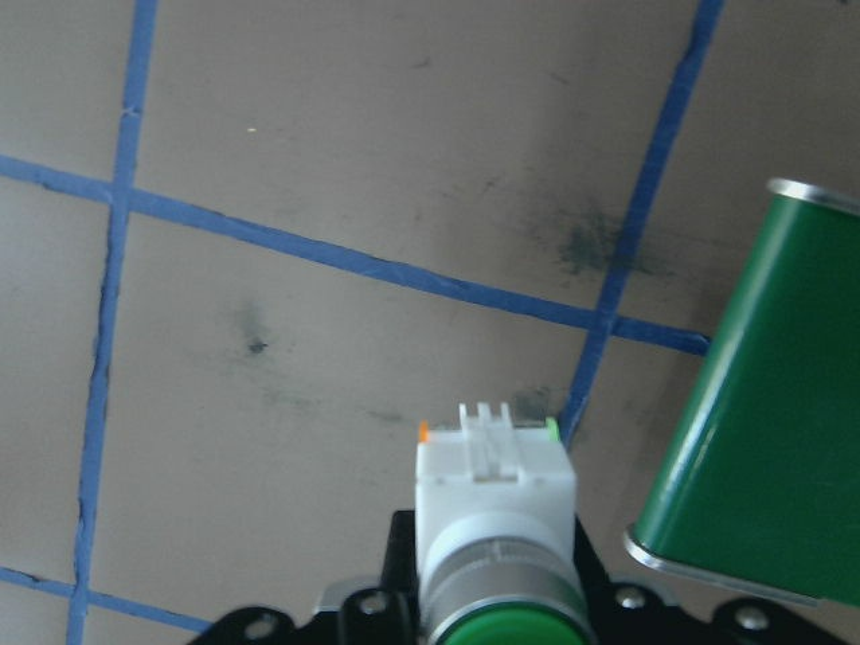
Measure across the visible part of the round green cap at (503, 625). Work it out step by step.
True size ≈ 1.9 cm
Opposite edges: (456, 625), (570, 625)
Size in the image = 570 − 456 = 114 px
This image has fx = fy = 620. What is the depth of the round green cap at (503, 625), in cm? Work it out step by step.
Distance = focal length × true size ÷ size in the image = 620 × 1.9 ÷ 114 = 10.3 cm
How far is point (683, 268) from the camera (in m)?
0.296
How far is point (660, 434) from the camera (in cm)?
31.9
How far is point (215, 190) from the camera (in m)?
0.299
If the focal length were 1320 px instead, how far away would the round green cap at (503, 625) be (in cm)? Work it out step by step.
Distance = focal length × true size ÷ size in the image = 1320 × 1.9 ÷ 114 = 22.0 cm
